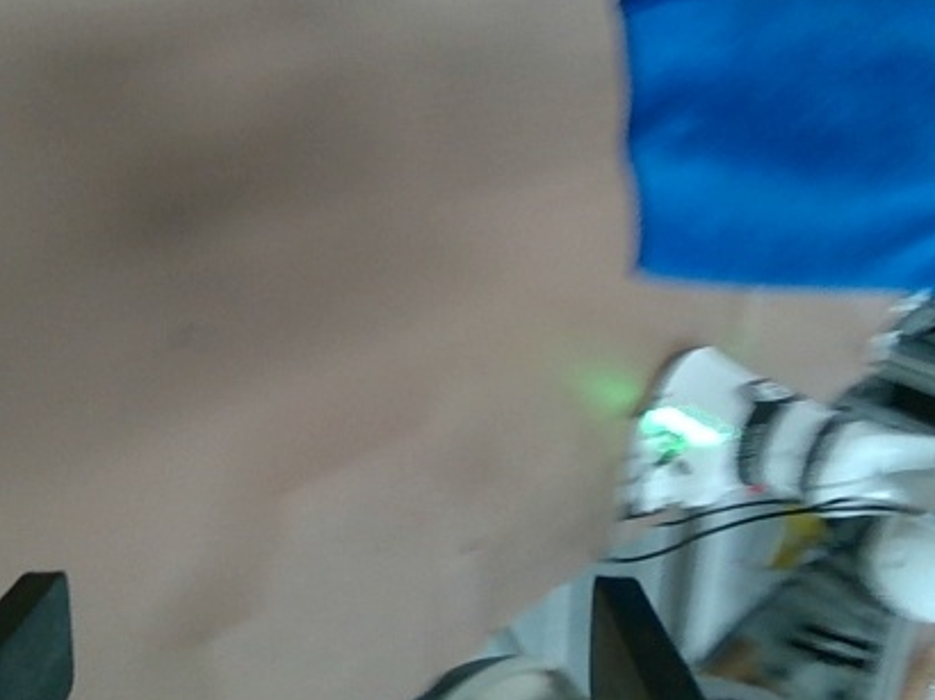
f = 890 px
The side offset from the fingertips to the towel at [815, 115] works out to 20.0 centimeters to the right.
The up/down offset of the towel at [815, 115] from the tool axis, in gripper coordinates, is 12.2 centimeters up.
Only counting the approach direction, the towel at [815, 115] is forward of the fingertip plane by 23.7 centimeters.
